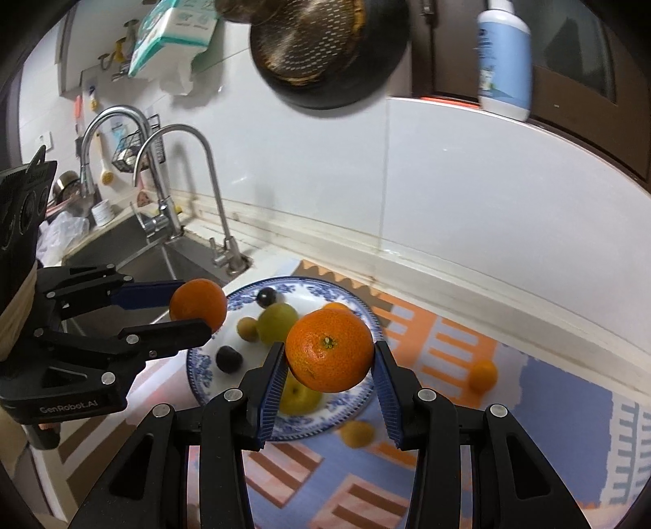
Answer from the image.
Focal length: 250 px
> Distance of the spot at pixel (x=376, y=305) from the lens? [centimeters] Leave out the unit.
31.0
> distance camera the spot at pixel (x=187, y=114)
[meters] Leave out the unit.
0.404
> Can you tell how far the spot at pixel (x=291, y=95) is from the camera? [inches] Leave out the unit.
9.7
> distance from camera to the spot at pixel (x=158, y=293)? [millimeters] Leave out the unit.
144
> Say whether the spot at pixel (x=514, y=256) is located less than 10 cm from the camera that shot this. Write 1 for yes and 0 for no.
0
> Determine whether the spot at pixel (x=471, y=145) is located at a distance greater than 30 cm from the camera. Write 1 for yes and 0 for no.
0
